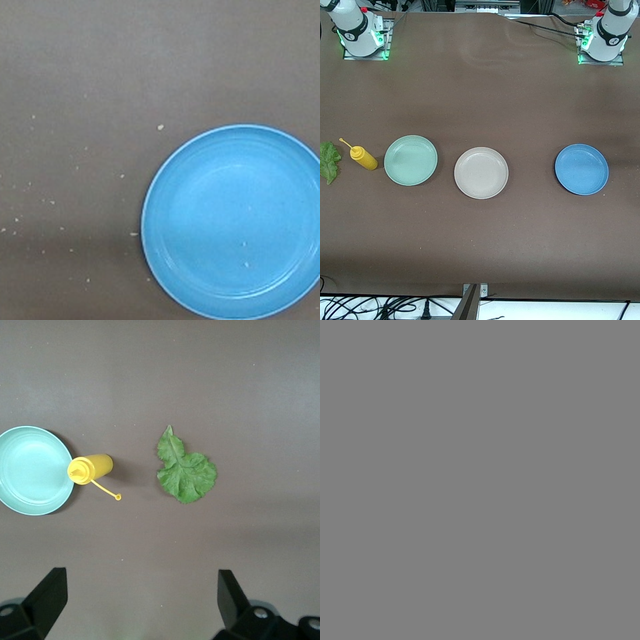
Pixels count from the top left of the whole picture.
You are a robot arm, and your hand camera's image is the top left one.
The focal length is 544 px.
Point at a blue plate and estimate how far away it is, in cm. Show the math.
Pixel: (239, 222)
Opposite edges: (170, 293), (312, 151)
Size in the image = √((312 − 170)² + (293 − 151)²) = 201 px
Real size ≈ 19.8 cm
Distance = focal length × real size / size in the image = 544 × 19.8 / 201 = 53.6 cm
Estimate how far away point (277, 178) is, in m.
0.543
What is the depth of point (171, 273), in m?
0.554
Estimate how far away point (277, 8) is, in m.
0.519
